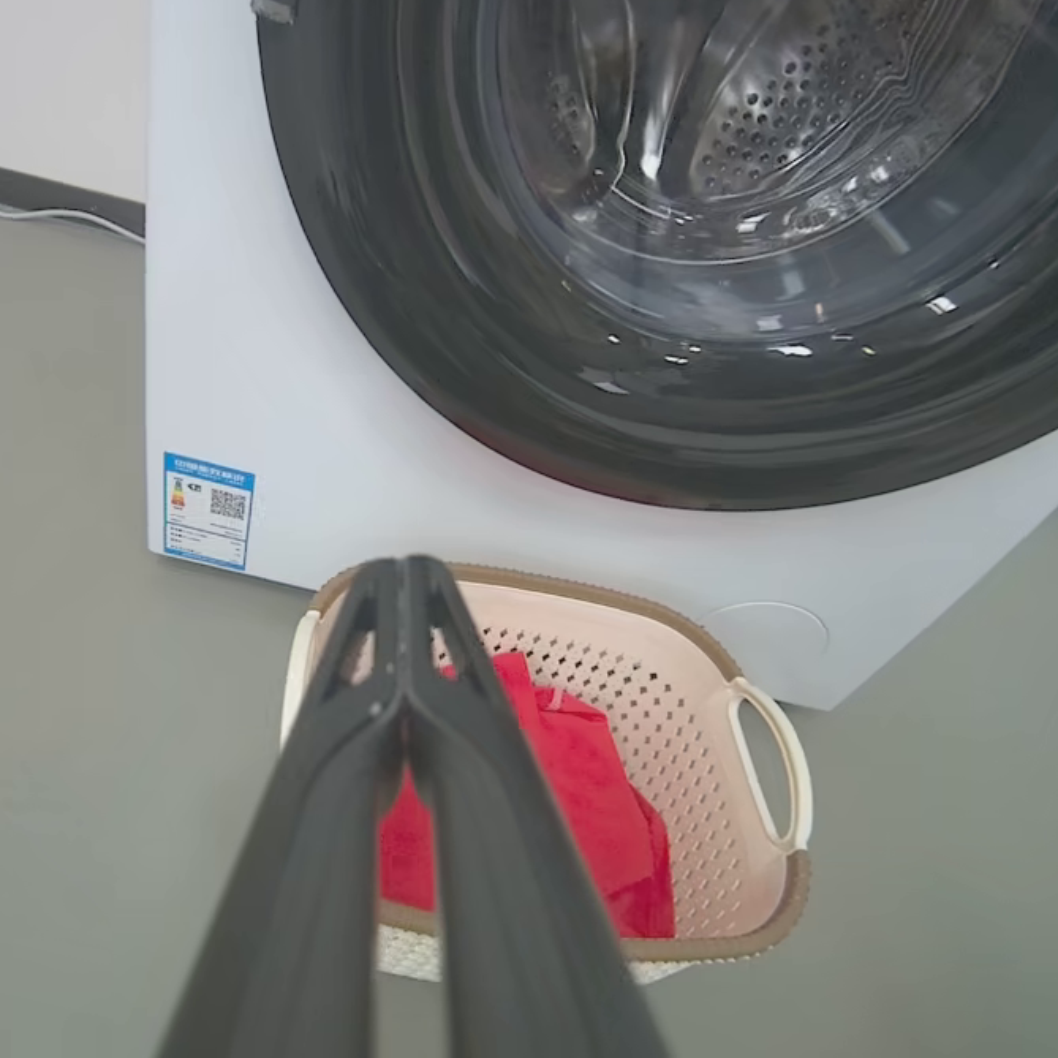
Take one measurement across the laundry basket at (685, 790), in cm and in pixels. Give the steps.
Real size ≈ 24.9 cm
Endpoints: (593, 587), (759, 953)
Size in pixels = √((759 - 593)² + (953 - 587)²) = 402 px
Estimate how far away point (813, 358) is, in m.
0.48
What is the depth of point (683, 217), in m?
0.47
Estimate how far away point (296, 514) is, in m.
0.63
